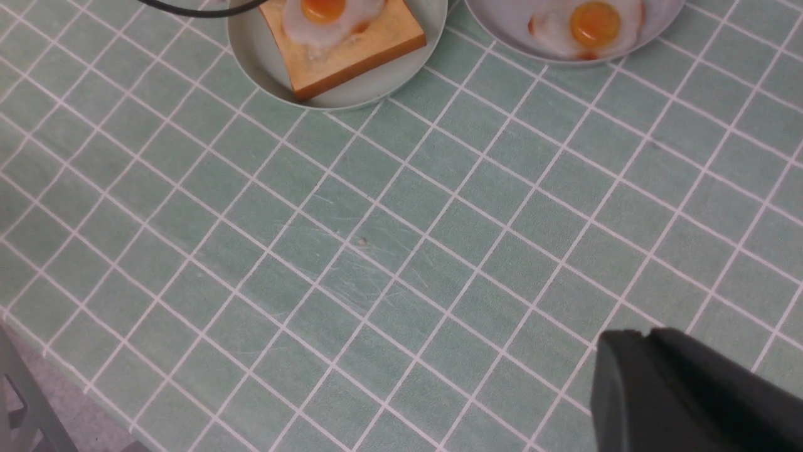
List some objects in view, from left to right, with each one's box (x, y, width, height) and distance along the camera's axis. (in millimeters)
round plate: [227, 0, 221, 110], 502 mm
bread slice: [260, 0, 167, 101], 471 mm
fried egg: [529, 0, 115, 60], 467 mm

